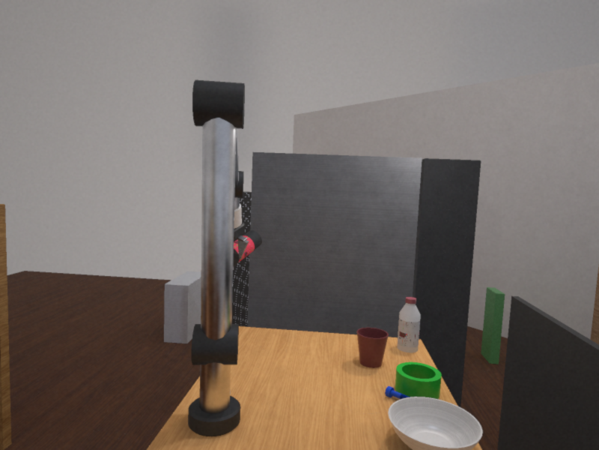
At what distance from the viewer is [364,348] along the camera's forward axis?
1.07 metres

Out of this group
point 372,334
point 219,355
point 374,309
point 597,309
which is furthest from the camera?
point 597,309

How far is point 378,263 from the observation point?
1.53 metres

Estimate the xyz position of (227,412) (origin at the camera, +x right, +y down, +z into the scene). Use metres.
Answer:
(-0.136, 0.354, 0.776)

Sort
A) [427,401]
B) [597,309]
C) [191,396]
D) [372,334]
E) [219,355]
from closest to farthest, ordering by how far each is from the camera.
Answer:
1. [219,355]
2. [427,401]
3. [191,396]
4. [372,334]
5. [597,309]

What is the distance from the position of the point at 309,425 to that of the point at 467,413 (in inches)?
11.94

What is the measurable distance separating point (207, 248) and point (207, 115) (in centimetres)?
22.9

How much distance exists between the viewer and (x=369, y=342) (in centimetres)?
106.3

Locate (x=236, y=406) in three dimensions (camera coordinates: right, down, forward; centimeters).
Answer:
(-12.3, 35.2, 80.1)

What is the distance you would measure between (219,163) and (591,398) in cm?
90.2

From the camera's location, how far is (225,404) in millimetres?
783

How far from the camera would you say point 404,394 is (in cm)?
93.0

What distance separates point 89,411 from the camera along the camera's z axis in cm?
246.1

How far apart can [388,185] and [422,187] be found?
586 millimetres

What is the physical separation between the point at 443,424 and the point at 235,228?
28.55 inches

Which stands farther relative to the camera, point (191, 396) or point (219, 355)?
point (191, 396)

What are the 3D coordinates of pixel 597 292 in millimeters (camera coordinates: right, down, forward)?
(1433, 323, 1981)

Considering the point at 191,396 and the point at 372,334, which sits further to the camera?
the point at 372,334

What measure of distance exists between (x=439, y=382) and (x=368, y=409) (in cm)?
18.4

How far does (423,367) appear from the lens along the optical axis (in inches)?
39.03

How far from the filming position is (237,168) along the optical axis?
3.299ft

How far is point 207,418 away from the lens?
29.70 inches

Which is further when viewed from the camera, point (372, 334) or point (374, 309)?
point (374, 309)
